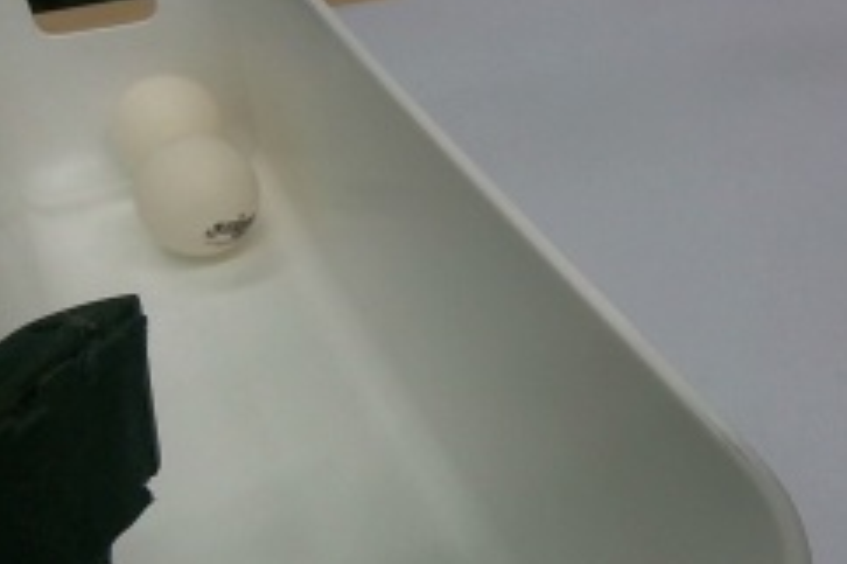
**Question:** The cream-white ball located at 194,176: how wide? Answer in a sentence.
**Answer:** The cream-white ball located at 194,176 measures 1.6 inches across.

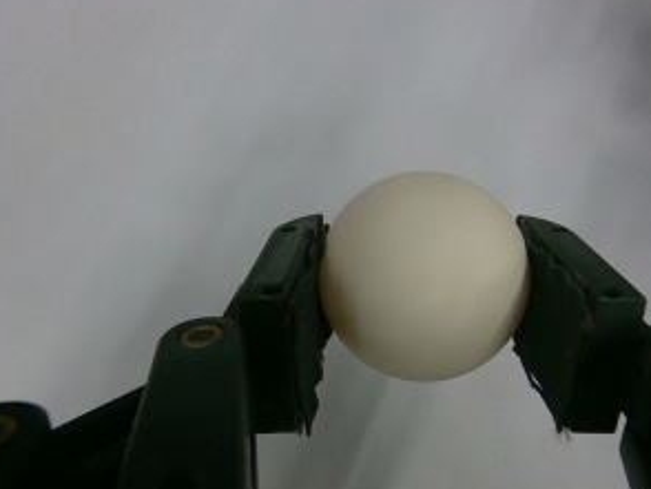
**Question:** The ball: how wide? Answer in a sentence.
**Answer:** The ball measures 1.3 inches across.

